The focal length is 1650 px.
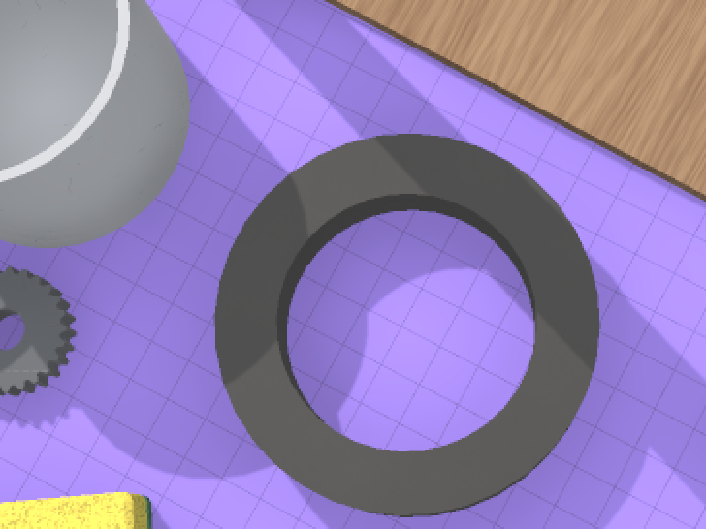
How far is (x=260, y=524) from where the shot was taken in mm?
497

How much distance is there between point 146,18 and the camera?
1.518ft

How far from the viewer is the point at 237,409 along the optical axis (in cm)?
47.9

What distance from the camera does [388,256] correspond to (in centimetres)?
50.7

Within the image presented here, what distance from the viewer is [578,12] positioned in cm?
50.8
